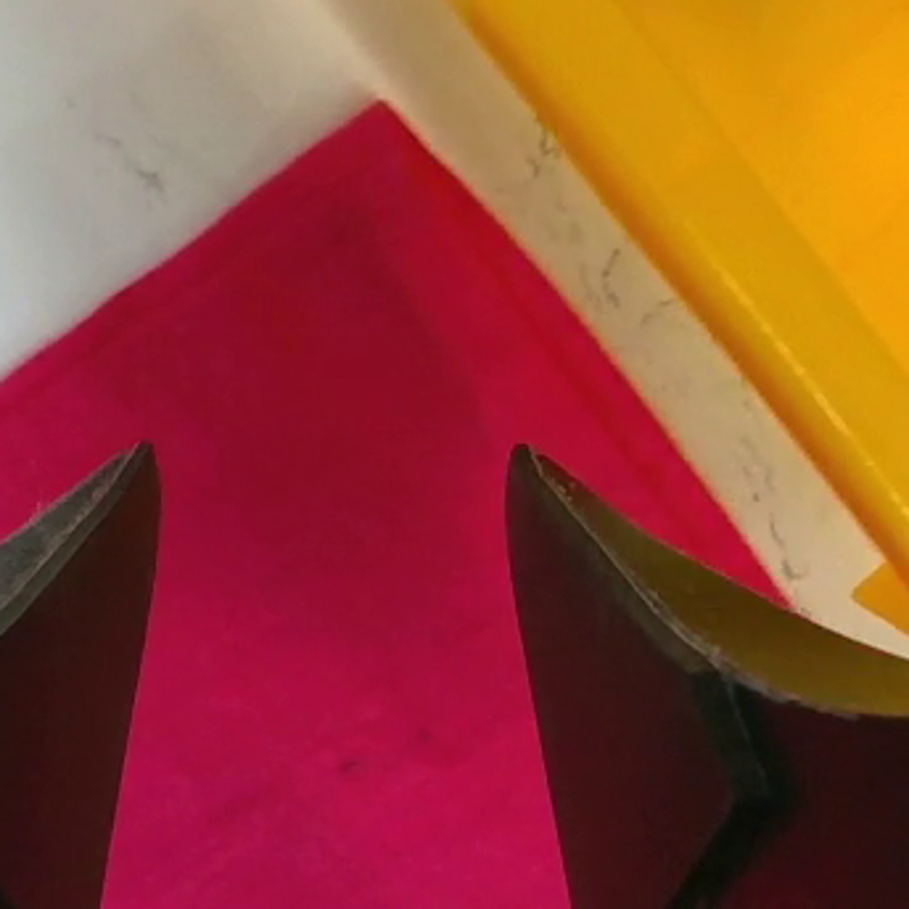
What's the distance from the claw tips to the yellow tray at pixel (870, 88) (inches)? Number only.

4.3

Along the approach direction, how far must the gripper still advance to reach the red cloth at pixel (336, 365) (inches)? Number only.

1.0

